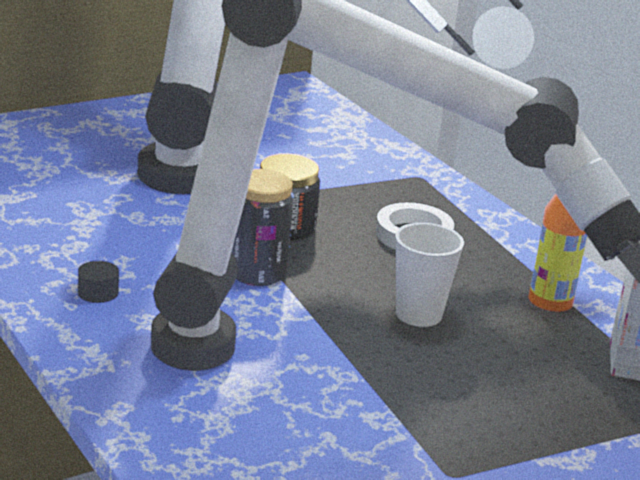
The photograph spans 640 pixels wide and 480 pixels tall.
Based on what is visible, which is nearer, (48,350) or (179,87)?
(48,350)

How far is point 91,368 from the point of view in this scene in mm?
1461

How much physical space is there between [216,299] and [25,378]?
1006 mm

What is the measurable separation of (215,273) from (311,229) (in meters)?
0.361

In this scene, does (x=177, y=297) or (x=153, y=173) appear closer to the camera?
(x=177, y=297)

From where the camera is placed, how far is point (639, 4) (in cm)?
561.0

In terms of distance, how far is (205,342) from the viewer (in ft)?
4.804

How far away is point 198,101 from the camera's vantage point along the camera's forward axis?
5.923ft

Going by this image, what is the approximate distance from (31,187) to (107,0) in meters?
0.393

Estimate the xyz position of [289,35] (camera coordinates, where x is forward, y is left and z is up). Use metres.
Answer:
(1.301, 0.031, 0.206)

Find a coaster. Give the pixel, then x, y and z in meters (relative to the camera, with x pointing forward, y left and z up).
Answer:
(503, 37), at (1.808, -0.257, 0.284)

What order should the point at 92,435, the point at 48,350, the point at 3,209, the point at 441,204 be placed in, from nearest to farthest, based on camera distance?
the point at 92,435 < the point at 48,350 < the point at 3,209 < the point at 441,204

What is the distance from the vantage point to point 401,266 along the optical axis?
1.573 m

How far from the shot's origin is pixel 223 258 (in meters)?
1.434

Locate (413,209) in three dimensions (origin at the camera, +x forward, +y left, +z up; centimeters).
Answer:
(183.9, -13.3, 4.3)

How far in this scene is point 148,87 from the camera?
219.0 cm

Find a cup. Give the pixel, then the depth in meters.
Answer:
(425, 271), 1.555 meters

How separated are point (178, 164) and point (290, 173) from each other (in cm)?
21.0

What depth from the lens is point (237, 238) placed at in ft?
5.344
